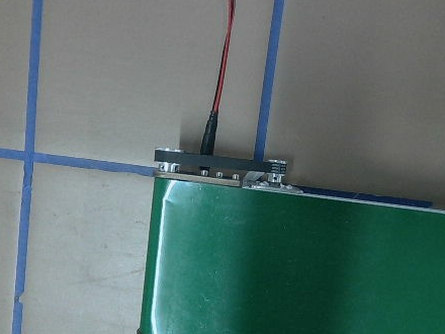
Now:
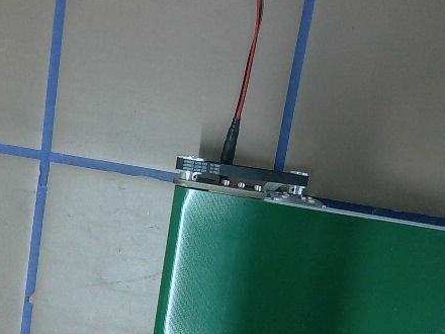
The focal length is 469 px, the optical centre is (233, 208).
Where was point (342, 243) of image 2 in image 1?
[321, 227]
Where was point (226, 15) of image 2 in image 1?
[199, 11]
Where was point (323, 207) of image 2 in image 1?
[301, 193]
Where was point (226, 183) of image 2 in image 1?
[204, 173]
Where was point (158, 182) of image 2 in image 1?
[140, 178]
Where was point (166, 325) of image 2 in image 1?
[152, 317]
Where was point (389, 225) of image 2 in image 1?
[367, 207]
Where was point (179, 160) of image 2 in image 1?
[157, 152]
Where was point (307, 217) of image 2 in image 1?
[289, 204]
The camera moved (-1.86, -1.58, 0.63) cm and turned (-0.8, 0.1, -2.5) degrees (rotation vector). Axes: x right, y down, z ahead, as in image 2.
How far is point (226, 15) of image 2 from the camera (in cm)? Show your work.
Match in image 1: (199, 11)
Lens distortion: small
Without the rotation = (199, 11) rotated by (0.8, -0.1, 2.5) degrees = (207, 2)
Disparity in x = 207 - 226 = -19 px
Pixels from centre = 207 - 233 = -26 px
Depth = (focal length * move right - pixels from centre * move ahead) / disparity = (469 * (-1.86) - (-26) * 0.63) / (-19) = (-872.34 - (-16.38)) / (-19) = -855.96 / (-19) = 45.1 cm
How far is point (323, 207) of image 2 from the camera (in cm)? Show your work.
Match in image 1: (301, 193)
Lens distortion: small
Without the rotation = (301, 193) rotated by (0.8, -0.1, 2.5) degrees = (301, 189)
Disparity in x = 301 - 323 = -22 px
Pixels from centre = 301 - 233 = 68 px
Depth = (focal length * move right - pixels from centre * move ahead) / disparity = (469 * (-1.86) - 68 * 0.63) / (-22) = (-872.34 - 42.84) / (-22) = -915.18 / (-22) = 41.6 cm
